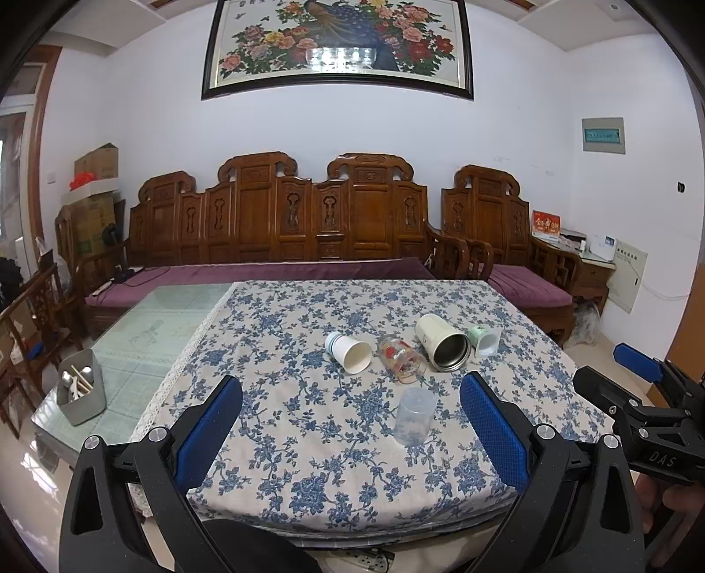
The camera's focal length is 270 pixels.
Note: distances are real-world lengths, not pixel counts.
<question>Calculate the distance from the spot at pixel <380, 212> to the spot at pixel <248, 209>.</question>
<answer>2.7 feet</answer>
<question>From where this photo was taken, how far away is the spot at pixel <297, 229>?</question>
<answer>I'd estimate 5.1 feet.</answer>
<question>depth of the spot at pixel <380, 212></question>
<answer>About 5.1 feet.</answer>
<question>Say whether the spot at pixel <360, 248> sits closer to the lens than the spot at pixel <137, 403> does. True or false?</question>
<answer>false</answer>
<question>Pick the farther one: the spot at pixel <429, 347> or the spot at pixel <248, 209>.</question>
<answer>The spot at pixel <248, 209> is deeper.</answer>
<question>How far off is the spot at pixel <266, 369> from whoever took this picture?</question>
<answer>Depth: 1.7 feet.</answer>
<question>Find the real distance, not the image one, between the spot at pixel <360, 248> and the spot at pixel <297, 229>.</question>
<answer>approx 1.3 feet</answer>
